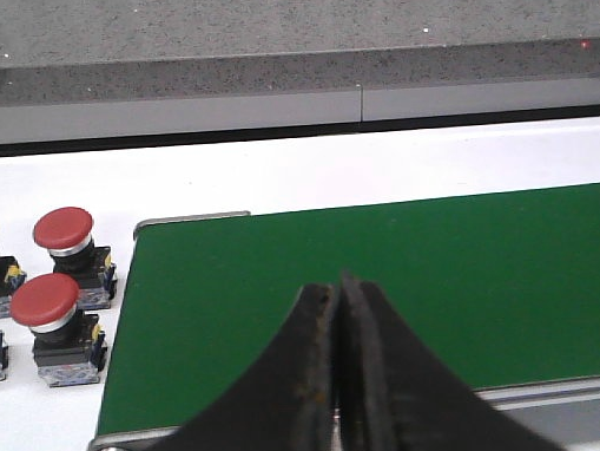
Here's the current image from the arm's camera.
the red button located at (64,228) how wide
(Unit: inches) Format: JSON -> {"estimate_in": 1.4}
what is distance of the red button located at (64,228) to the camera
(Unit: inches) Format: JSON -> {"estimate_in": 15.2}
